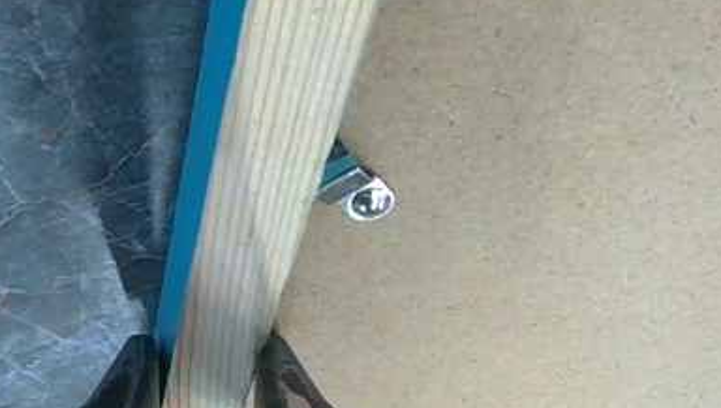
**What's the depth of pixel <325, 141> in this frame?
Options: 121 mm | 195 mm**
121 mm

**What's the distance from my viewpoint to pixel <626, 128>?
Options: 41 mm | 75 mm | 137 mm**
137 mm

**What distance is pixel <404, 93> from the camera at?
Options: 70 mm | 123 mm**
123 mm

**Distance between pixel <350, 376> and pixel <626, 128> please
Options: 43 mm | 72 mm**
72 mm

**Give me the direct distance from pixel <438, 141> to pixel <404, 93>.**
12 mm

